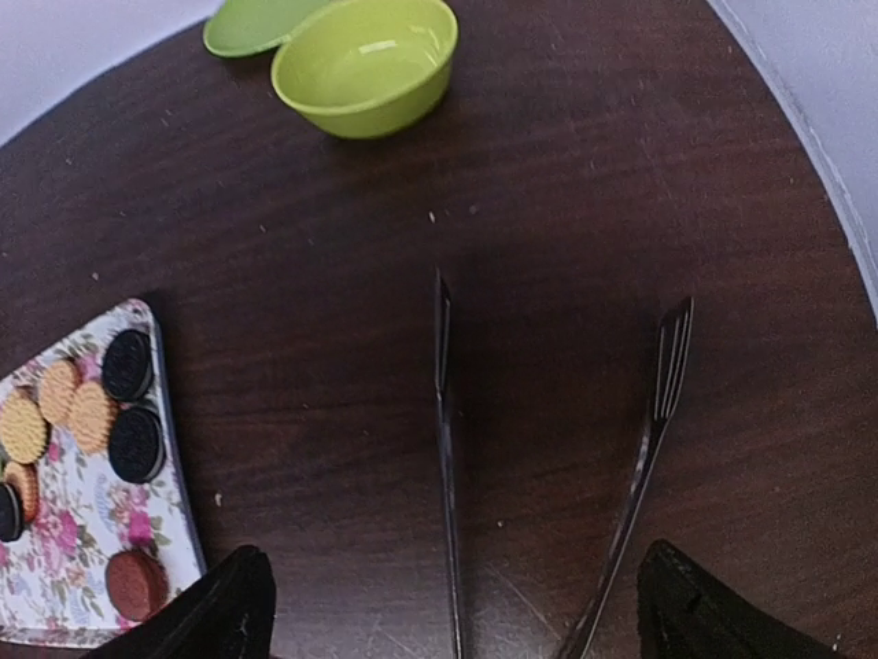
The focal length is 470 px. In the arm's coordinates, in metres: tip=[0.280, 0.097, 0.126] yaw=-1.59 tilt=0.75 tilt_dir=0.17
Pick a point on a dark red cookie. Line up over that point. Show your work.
Dark red cookie: at (135, 575)
Going straight down, the gripper lands at: (496, 523)
Gap right in the picture ~ -0.200 m
Gap up in the picture ~ -0.047 m
Picture right, in the arm's axes = (cos(yaw), sin(yaw)) = (cos(-1.59), sin(-1.59)) = (-0.019, -1.000)
Picture up, in the arm's axes = (-sin(yaw), cos(yaw)) = (1.000, -0.019)
Move = gap right * picture right + gap up * picture up = -0.200 * (-0.019, -1.000) + (-0.047) * (1.000, -0.019) = (-0.043, 0.201) m
Goal = tip + move = (0.280, 0.097) + (-0.043, 0.201) = (0.237, 0.298) m
Distance to move = sqrt((-0.043)**2 + 0.201**2) = 0.206 m
Lined up before moving (within 0.02 m)? 0.206 >= 0.02, so no
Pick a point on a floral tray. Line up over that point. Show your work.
Floral tray: at (96, 515)
Going straight down, the gripper lands at: (496, 523)
Gap right in the picture ~ -0.257 m
Gap up in the picture ~ -0.019 m
Picture right, in the arm's axes = (cos(yaw), sin(yaw)) = (cos(-1.59), sin(-1.59)) = (-0.019, -1.000)
Picture up, in the arm's axes = (-sin(yaw), cos(yaw)) = (1.000, -0.019)
Move = gap right * picture right + gap up * picture up = -0.257 * (-0.019, -1.000) + (-0.019) * (1.000, -0.019) = (-0.014, 0.257) m
Goal = tip + move = (0.280, 0.097) + (-0.014, 0.257) = (0.266, 0.354) m
Distance to move = sqrt((-0.014)**2 + 0.257**2) = 0.257 m
Lined up before moving (within 0.02 m)? 0.257 >= 0.02, so no
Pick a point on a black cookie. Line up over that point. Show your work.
Black cookie: at (126, 371)
Going straight down, the gripper lands at: (496, 523)
Gap right in the picture ~ -0.218 m
Gap up in the picture ~ 0.075 m
Picture right, in the arm's axes = (cos(yaw), sin(yaw)) = (cos(-1.59), sin(-1.59)) = (-0.019, -1.000)
Picture up, in the arm's axes = (-sin(yaw), cos(yaw)) = (1.000, -0.019)
Move = gap right * picture right + gap up * picture up = -0.218 * (-0.019, -1.000) + 0.075 * (1.000, -0.019) = (0.079, 0.217) m
Goal = tip + move = (0.280, 0.097) + (0.079, 0.217) = (0.359, 0.314) m
Distance to move = sqrt(0.079**2 + 0.217**2) = 0.231 m
Lined up before moving (within 0.02 m)? 0.231 >= 0.02, so no
